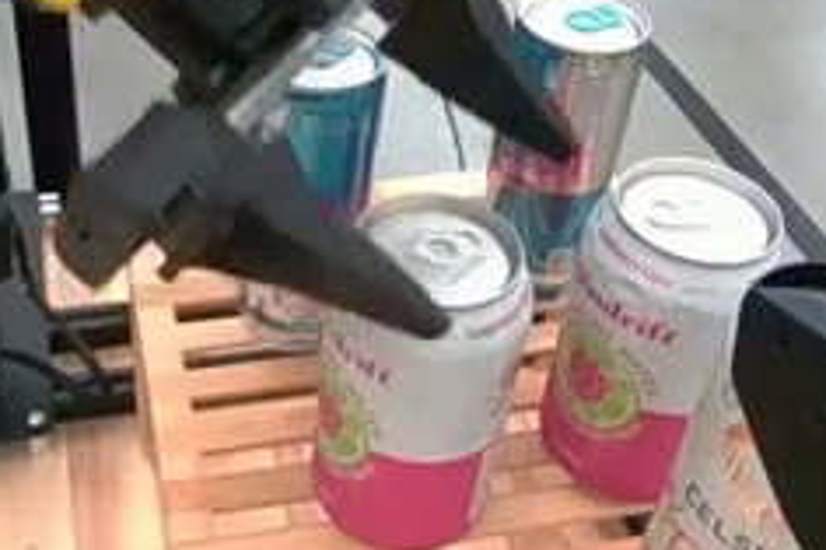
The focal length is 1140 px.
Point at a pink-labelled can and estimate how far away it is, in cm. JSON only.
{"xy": [411, 373], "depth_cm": 34.8}
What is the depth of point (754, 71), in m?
2.52
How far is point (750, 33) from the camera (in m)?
2.67
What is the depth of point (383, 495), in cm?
38.6
